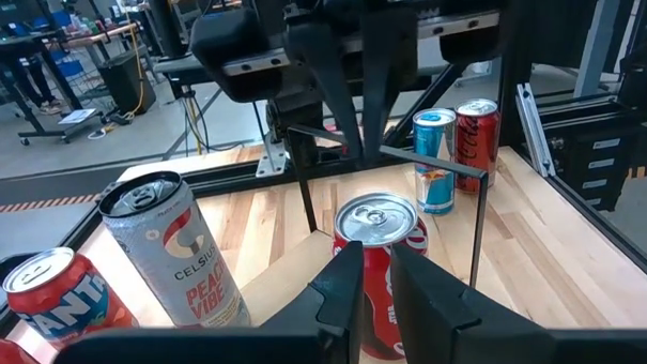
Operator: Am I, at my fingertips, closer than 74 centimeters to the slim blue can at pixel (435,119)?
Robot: Yes
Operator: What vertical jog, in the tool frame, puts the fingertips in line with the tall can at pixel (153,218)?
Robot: Down 3.3 centimeters
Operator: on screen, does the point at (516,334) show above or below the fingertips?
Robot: Below
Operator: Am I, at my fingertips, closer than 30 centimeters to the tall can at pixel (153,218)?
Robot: Yes
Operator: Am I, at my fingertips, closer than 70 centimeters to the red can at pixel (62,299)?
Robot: Yes
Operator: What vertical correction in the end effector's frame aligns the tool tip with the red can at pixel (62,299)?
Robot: Down 13.4 centimeters
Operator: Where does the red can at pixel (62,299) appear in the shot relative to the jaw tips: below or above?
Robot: Below
